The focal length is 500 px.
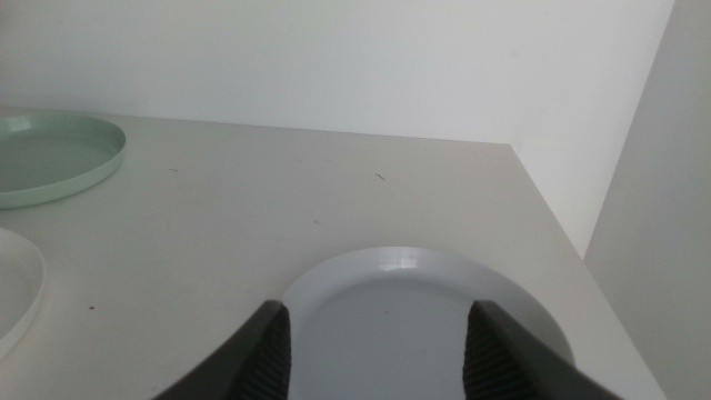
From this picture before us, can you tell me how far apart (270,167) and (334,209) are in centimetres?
11.1

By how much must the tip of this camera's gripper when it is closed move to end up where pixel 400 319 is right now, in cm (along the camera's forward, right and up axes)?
(22.8, 2.4, -5.2)

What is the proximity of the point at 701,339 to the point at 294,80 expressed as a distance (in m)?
0.526

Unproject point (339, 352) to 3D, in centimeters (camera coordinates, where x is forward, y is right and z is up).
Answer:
(31.6, -1.0, -9.7)

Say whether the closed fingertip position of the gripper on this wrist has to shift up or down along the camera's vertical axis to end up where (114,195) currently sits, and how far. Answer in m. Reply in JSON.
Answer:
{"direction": "up", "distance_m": 0.035}

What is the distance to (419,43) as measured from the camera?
599mm

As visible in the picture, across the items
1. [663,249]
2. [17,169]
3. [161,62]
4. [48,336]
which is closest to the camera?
[48,336]

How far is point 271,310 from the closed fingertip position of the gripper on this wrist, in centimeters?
2.8

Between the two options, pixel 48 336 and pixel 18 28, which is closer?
pixel 48 336

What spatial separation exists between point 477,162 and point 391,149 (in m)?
0.105

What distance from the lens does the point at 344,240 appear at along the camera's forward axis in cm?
43.7

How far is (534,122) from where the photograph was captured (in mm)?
648

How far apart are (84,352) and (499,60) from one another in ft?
1.712

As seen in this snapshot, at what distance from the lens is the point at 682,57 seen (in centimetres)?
55.7

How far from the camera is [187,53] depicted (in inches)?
24.10

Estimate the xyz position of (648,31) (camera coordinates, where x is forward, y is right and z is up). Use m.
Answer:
(0.589, 0.342, 0.195)

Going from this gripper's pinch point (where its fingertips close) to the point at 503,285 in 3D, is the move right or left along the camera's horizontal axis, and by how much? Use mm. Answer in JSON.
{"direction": "right", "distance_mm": 100}

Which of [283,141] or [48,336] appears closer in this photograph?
[48,336]

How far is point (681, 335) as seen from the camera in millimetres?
538

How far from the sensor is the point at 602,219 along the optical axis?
710mm

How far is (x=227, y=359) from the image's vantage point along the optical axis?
0.085 meters

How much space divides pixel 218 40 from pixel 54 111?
0.244 m

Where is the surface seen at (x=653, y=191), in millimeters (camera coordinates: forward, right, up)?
(597, 352, 8)

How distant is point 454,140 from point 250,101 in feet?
0.884

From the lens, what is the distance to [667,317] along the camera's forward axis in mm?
562

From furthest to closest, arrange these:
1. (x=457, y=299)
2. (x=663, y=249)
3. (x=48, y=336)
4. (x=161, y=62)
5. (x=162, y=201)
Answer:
(x=161, y=62)
(x=663, y=249)
(x=162, y=201)
(x=457, y=299)
(x=48, y=336)
